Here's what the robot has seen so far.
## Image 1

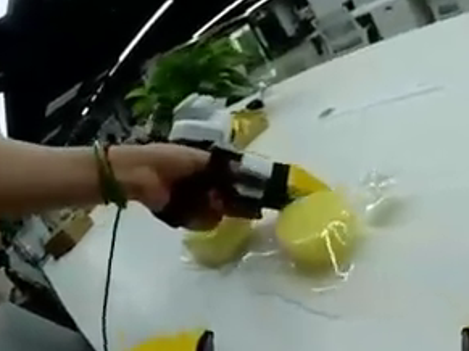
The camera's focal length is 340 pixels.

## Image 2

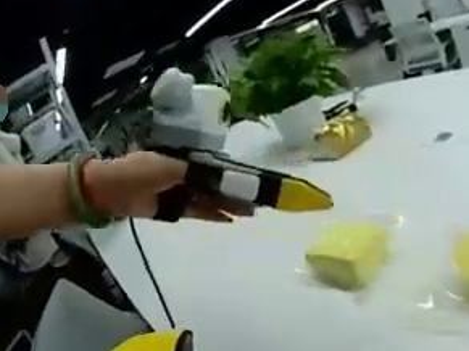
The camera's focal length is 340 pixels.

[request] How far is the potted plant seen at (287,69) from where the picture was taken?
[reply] 0.888 m
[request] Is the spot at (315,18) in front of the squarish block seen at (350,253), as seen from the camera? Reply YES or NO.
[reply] NO
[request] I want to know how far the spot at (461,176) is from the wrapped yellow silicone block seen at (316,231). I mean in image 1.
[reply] 0.151 m
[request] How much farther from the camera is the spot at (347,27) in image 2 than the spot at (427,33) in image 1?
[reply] 4.037 m
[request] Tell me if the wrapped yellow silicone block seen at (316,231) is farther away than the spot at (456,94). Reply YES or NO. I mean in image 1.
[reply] NO
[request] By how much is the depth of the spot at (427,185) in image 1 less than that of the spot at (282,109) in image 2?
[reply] 0.642 m
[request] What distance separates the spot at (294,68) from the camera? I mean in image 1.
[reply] 5.061 m
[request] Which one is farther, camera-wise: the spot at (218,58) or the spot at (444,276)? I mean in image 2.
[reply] the spot at (218,58)
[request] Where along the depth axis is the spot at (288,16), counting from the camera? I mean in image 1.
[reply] 5.097 m
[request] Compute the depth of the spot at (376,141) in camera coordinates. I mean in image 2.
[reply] 0.753 m
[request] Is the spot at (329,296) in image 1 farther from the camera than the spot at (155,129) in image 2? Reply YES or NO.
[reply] NO
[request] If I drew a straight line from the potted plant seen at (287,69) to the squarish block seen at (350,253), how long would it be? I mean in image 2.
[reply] 0.648 m
